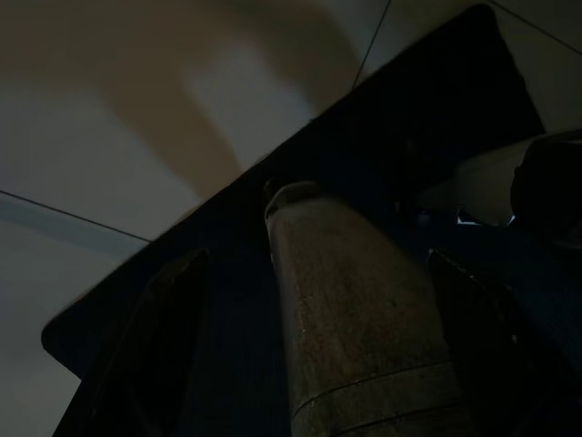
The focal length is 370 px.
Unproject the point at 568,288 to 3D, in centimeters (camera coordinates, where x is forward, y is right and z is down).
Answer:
(75.3, 57.8, 14.2)

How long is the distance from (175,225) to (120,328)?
21.58 inches

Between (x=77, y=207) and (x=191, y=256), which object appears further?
(x=77, y=207)

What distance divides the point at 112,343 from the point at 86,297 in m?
0.619

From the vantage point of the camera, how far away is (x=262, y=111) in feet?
1.883

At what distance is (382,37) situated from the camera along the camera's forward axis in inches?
22.82

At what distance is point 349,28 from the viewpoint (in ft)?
1.860

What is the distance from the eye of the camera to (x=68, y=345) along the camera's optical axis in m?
0.606

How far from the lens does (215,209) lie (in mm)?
603

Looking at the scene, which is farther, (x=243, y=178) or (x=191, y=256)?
(x=243, y=178)

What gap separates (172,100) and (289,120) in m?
0.183

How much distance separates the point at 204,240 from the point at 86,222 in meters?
0.184

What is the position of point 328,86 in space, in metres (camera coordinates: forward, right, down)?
(0.583, 0.058, -0.216)

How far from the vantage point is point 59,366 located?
2.001ft

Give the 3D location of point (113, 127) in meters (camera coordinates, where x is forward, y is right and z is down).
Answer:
(0.539, -0.270, -0.139)

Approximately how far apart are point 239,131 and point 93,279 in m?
0.342

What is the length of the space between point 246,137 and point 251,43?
139 millimetres

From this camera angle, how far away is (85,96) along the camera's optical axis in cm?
52.1

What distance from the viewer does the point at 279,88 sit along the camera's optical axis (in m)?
0.570

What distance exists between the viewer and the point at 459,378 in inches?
3.58

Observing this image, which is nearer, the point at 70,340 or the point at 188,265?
the point at 188,265
